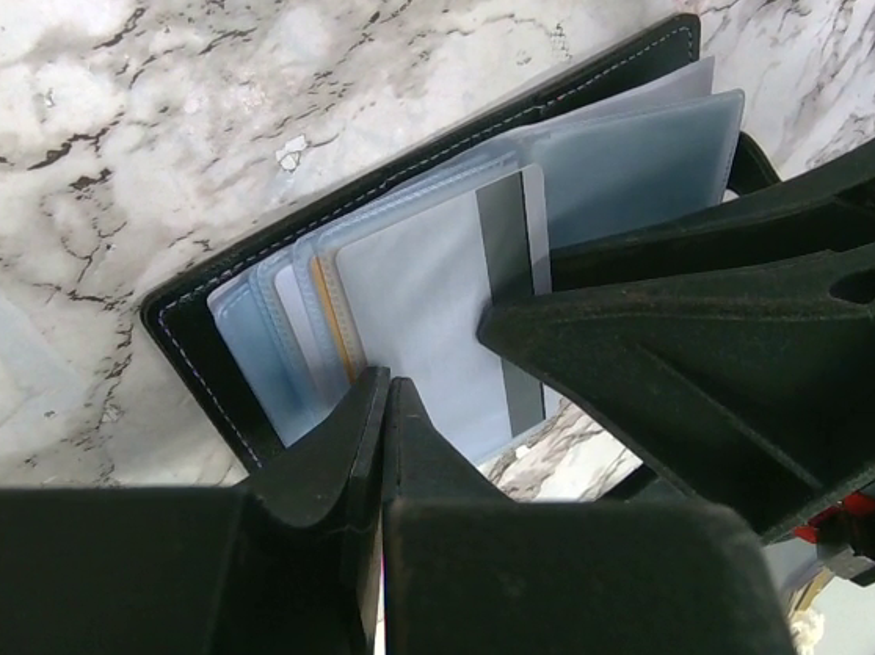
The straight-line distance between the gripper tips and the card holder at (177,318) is 5 cm.
